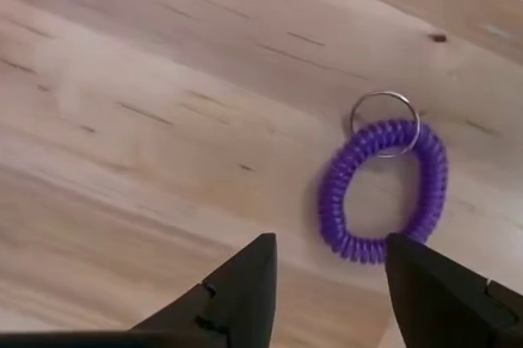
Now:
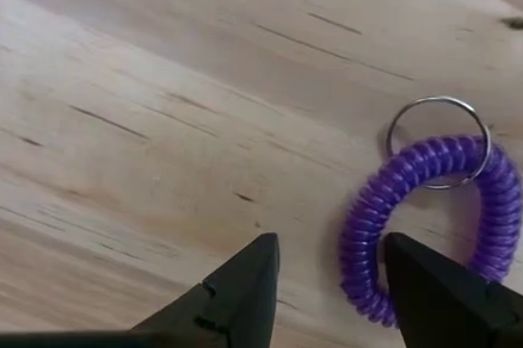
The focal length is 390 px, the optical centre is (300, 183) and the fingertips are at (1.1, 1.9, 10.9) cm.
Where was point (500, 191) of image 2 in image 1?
[430, 157]
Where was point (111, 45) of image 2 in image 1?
[147, 58]
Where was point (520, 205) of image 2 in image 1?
[445, 167]
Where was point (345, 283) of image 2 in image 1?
[322, 228]
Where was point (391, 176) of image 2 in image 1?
[352, 149]
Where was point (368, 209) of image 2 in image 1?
[336, 173]
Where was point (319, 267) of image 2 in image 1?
[301, 219]
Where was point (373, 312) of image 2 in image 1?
[343, 250]
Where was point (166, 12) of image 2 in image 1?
[186, 33]
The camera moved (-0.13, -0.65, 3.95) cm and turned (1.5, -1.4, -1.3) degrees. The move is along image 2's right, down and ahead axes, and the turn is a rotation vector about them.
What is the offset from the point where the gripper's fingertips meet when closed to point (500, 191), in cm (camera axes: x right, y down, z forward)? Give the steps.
In image 1: (430, 157)
Lens distortion: small
With the camera's turn undone = (430, 157) rotated by (-1.5, 1.4, 1.3) degrees = (441, 170)
Parallax in x = 441 - 500 = -59 px
Pixels from centre = 441 - 300 = 141 px
Depth = (focal length * move right - pixels from centre * move ahead) / parallax = (390 * (-0.13) - 141 * 3.95) / (-59) = (-50.7 - 556.95) / (-59) = -607.65 / (-59) = 10.3 cm
Right of the camera = (x - centre x) * depth / focal length = (500 - 300) * 10.3 / 390 = 5.3 cm
Down from the camera = (y - centre y) * depth / focal length = (191 - 183) * 10.3 / 390 = 0.2 cm
From the fingertips = (right, down, depth) - fingertips = (5.3, 0.2, 10.3) - (1.1, 1.9, 10.9) = (4.2, -1.7, -0.6) cm
Would the fingertips close on that exact spot? maybe
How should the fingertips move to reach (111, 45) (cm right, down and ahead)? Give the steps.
In image 1: (147, 58)
Lens distortion: small
With the camera's turn undone = (147, 58) rotated by (-1.5, 1.4, 1.3) degrees = (162, 67)
Parallax in x = 162 - 111 = 51 px
Pixels from centre = 162 - 300 = -138 px
Depth = (focal length * move right - pixels from centre * move ahead) / parallax = (390 * (-0.13) - (-138) * 3.95) / 51 = (-50.7 - (-545.1)) / 51 = 494.4 / 51 = 9.7 cm
Right of the camera = (x - centre x) * depth / focal length = (111 - 300) * 9.7 / 390 = -4.7 cm
Down from the camera = (y - centre y) * depth / focal length = (45 - 183) * 9.7 / 390 = -3.4 cm
From the fingertips = (right, down, depth) - fingertips = (-4.7, -3.4, 9.7) - (1.1, 1.9, 10.9) = (-5.8, -5.3, -1.2) cm
Would the fingertips close on that exact spot? no
